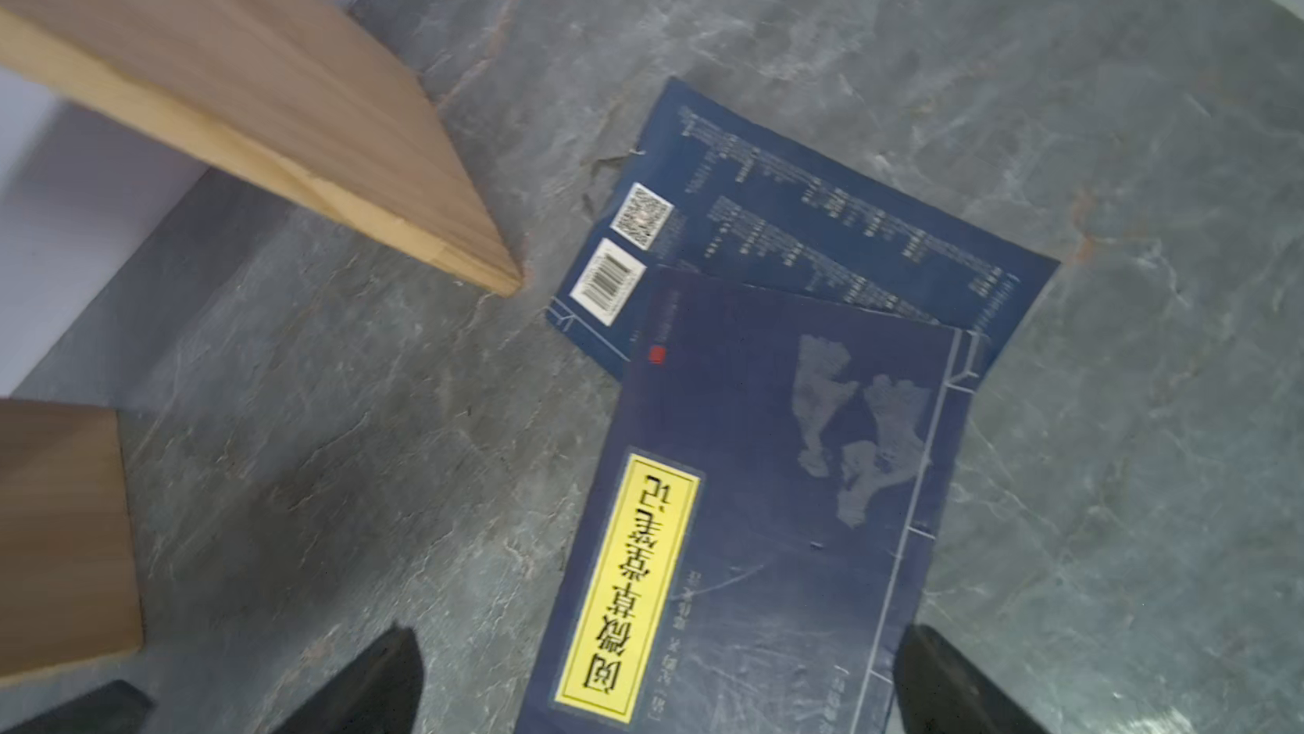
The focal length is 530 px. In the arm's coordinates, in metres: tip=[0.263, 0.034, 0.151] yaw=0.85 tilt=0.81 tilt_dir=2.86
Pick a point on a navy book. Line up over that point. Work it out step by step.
Navy book: pixel (749, 558)
Going straight down, the gripper lands at: (779, 572)
Error right in the picture ≈ -0.010 m
Error up in the picture ≈ 0.004 m
Picture right, in the arm's axes = (cos(yaw), sin(yaw)) = (cos(0.85), sin(0.85)) = (0.660, 0.751)
Picture up, in the arm's axes = (-sin(yaw), cos(yaw)) = (-0.751, 0.660)
Move = error right × picture right + error up × picture up = -0.010 × (0.660, 0.751) + 0.004 × (-0.751, 0.660) = (-0.010, -0.005) m
New position = tip + move = (0.263, 0.034) + (-0.010, -0.005) = (0.253, 0.029) m
Distance to move = √((-0.010)² + (-0.005)²) = 0.011 m
Lined up before moving (within 0.02 m)? 0.011 < 0.02, so yes
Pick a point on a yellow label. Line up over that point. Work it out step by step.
Yellow label: pixel (609, 653)
Going straight down, the gripper lands at: (779, 572)
Error right in the picture ≈ -0.065 m
Error up in the picture ≈ -0.029 m
Picture right, in the arm's axes = (cos(yaw), sin(yaw)) = (cos(0.85), sin(0.85)) = (0.660, 0.751)
Picture up, in the arm's axes = (-sin(yaw), cos(yaw)) = (-0.751, 0.660)
Move = error right × picture right + error up × picture up = -0.065 × (0.660, 0.751) + (-0.029) × (-0.751, 0.660) = (-0.021, -0.068) m
New position = tip + move = (0.263, 0.034) + (-0.021, -0.068) = (0.242, -0.034) m
Distance to move = √((-0.021)² + (-0.068)²) = 0.071 m
Lined up before moving (within 0.02 m)? 0.071 ≥ 0.02, so no
